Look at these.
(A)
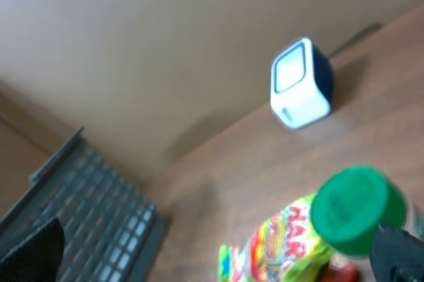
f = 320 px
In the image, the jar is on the right.
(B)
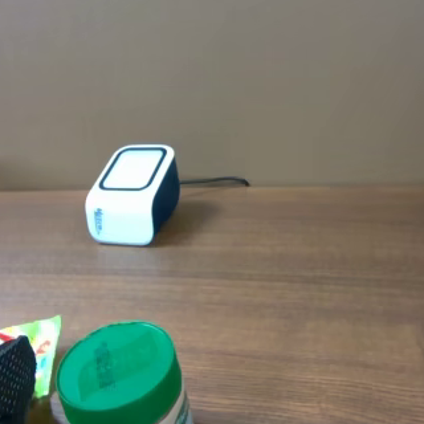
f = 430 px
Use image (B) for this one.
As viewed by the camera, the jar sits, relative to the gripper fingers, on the left.
